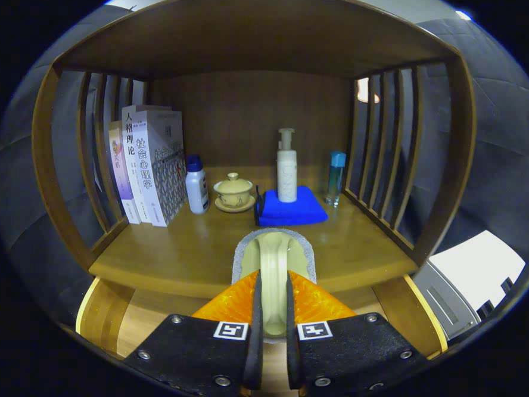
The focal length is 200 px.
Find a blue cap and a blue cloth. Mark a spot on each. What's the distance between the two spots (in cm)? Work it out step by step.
Blue cap: pixel (194, 162), depth ≈ 35.0 cm
Blue cloth: pixel (304, 211), depth ≈ 37.4 cm
Gap across the image ≈ 23.7 cm
Depth gap = 37.4 − 35.0 = 2.4 cm
Total distance = √(gap across the image² + depth gap²) = √(23.7² + 2.4²) = 23.8 cm
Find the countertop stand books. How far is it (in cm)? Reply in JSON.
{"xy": [148, 164], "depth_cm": 28.0}
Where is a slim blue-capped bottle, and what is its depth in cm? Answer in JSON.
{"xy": [336, 176], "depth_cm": 41.5}
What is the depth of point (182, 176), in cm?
42.5
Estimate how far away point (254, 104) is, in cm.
41.6
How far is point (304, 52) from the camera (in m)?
0.256
